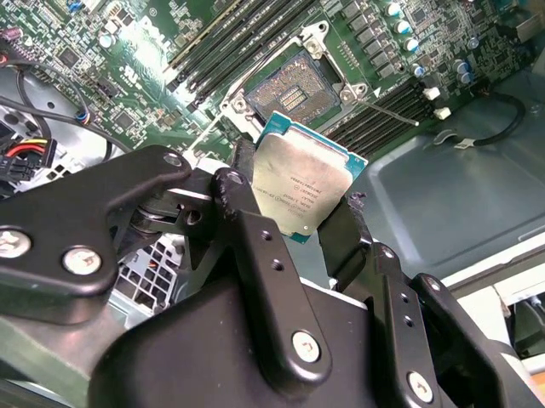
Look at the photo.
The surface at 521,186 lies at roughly 19.6 cm from the camera.
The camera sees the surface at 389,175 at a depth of 28.3 cm.
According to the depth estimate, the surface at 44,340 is 5.7 cm from the camera.
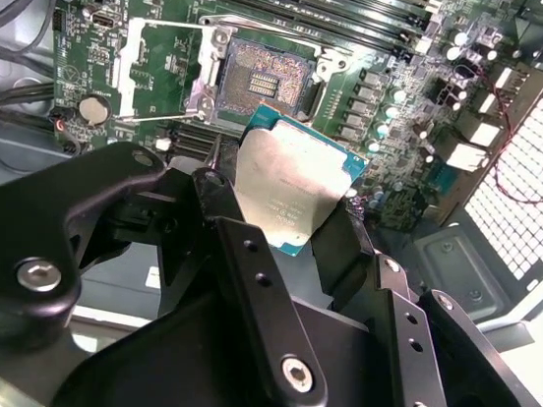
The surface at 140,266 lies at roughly 22.7 cm from the camera.
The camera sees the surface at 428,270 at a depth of 27.0 cm.
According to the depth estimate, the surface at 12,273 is 5.8 cm from the camera.
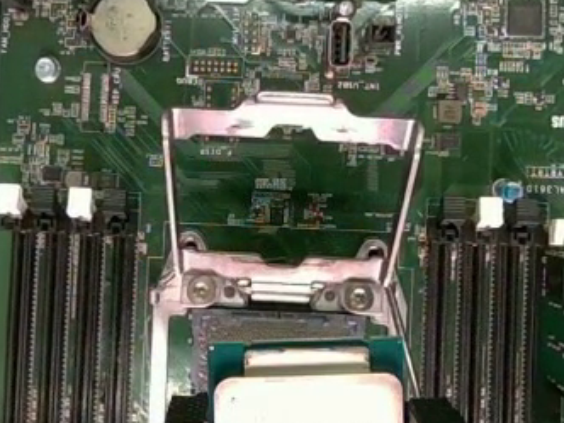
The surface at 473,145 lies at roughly 20.5 cm from the camera.
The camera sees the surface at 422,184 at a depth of 20.5 cm.
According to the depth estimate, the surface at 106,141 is 20.4 cm from the camera.
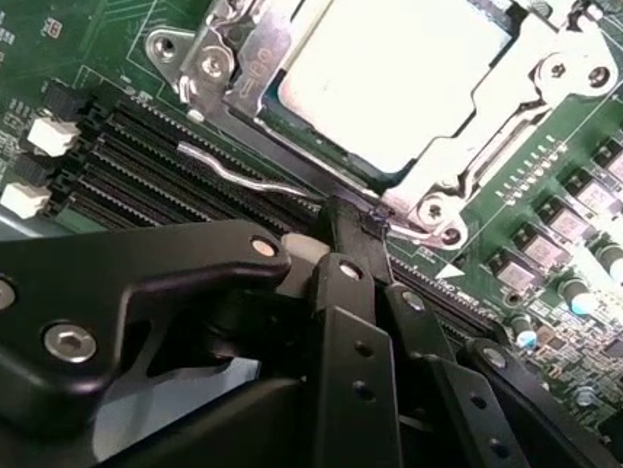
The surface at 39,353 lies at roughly 6.6 cm from the camera.
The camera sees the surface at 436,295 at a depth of 17.9 cm.
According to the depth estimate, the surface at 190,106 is 15.0 cm from the camera.
